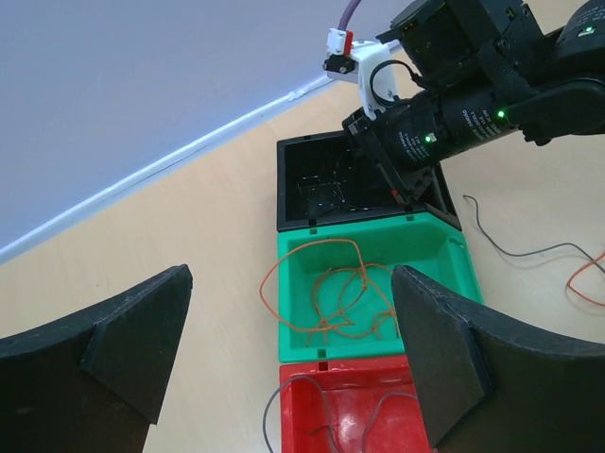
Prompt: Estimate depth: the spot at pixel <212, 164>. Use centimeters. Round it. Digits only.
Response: 51

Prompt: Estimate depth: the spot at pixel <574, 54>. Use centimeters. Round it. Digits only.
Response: 21

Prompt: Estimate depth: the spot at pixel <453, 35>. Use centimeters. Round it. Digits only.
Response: 25

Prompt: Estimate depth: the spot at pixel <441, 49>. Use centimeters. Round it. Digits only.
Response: 26

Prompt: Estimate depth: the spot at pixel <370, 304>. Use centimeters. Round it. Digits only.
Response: 37

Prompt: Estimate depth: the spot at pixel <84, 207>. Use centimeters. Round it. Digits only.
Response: 52

